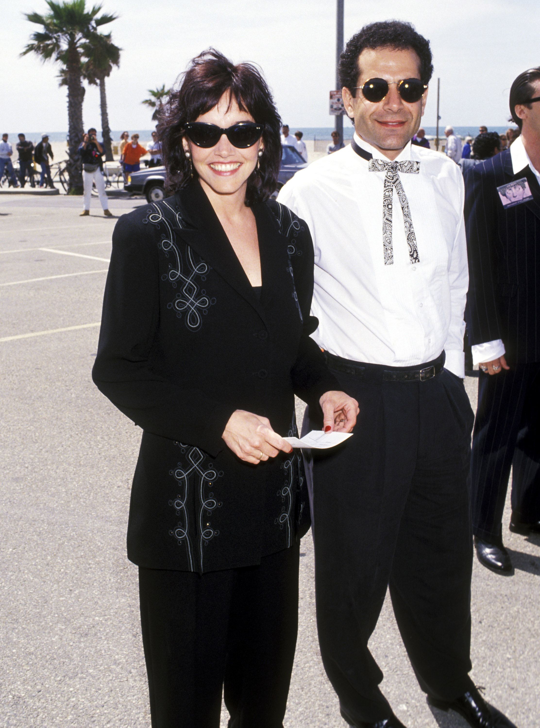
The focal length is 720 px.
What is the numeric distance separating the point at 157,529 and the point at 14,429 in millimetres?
3406

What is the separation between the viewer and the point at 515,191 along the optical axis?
9.53 ft

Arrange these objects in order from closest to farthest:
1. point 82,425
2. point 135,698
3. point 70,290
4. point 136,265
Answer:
point 136,265 < point 135,698 < point 82,425 < point 70,290

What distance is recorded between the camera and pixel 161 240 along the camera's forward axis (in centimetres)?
177

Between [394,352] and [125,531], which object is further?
[125,531]

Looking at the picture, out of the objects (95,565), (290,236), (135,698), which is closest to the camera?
(290,236)

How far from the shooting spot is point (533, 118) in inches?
115

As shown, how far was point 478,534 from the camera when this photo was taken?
11.2 feet

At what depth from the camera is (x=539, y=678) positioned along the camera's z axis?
2.61m

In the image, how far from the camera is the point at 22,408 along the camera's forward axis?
5.31 metres

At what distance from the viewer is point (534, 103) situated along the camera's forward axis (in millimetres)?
2891

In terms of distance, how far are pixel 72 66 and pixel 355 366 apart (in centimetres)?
2956

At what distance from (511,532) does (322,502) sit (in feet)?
5.85

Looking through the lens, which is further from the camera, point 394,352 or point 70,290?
point 70,290

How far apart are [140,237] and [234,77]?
20.6 inches

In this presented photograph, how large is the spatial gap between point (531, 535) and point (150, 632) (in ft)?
7.83

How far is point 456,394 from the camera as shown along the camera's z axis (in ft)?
7.55

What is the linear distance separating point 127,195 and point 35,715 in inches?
903

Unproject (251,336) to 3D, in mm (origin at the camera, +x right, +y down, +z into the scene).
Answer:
(-47, -70, 1831)

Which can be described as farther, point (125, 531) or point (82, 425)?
point (82, 425)

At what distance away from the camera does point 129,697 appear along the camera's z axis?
254cm

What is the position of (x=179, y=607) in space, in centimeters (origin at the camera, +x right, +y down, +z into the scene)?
(-24, 63, 186)

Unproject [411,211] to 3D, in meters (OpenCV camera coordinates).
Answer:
(0.44, -0.47, 2.23)
